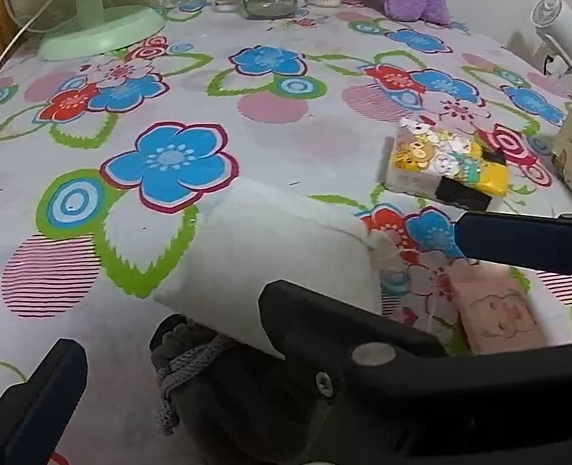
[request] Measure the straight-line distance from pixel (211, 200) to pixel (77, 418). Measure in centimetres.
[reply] Estimated: 13.3 cm.
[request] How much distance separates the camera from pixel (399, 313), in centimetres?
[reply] Estimated at 17.2 cm.
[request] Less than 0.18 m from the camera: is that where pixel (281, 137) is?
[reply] No.
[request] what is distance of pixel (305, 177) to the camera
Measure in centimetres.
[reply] It's roughly 23.4 cm from the lens.
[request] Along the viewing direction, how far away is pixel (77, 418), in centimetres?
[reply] Approximately 12.7 cm.
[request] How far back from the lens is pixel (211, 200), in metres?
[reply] 0.216 m.
